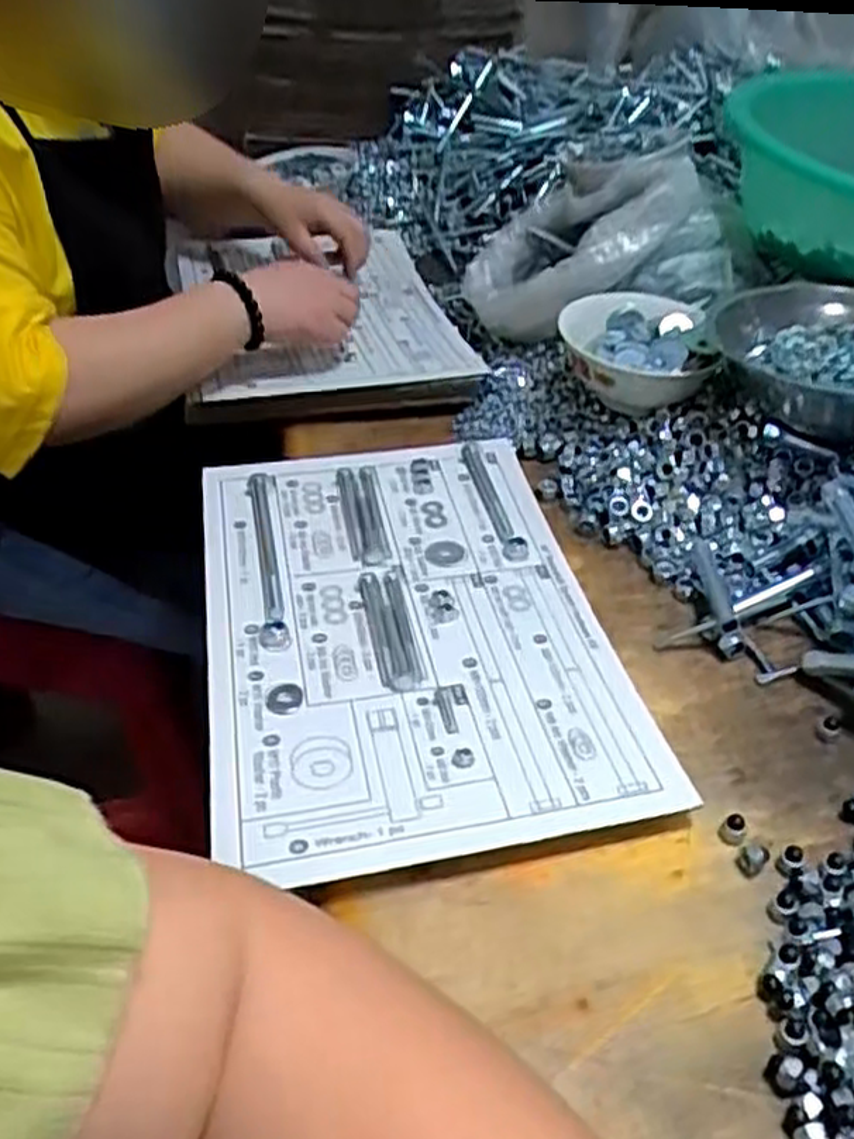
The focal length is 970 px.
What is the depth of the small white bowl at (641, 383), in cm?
80.7
